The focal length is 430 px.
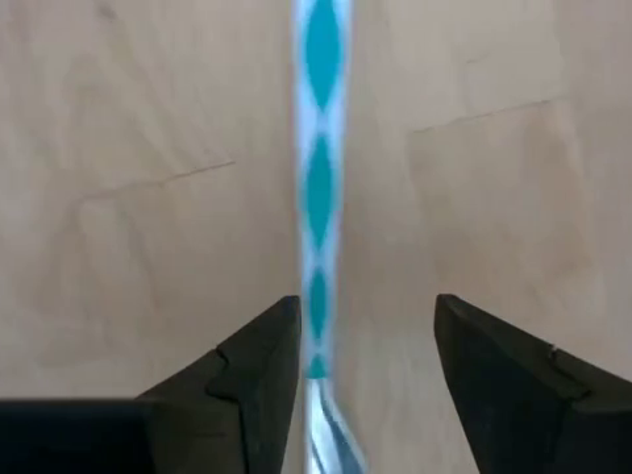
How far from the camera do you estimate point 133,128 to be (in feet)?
0.394

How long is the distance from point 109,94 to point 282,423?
3.87 inches

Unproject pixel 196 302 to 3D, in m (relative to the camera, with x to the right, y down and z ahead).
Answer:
(-0.035, 0.019, 0.125)

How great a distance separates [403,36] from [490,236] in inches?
2.44

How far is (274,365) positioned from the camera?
75mm

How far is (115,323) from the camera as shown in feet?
0.412

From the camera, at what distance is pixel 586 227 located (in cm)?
12.3

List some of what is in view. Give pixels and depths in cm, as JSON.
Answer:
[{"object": "thin silvery-blue spoon", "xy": [321, 198], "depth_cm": 12.2}]

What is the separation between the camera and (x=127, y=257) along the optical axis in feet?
0.406

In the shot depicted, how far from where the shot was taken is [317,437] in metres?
0.130

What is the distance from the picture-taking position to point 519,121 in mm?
120

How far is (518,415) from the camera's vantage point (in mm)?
67

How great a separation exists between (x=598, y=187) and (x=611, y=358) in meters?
0.052

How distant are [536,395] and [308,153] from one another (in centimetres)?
8.3

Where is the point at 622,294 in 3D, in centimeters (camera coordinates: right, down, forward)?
(9.2, 1.7, 12.5)
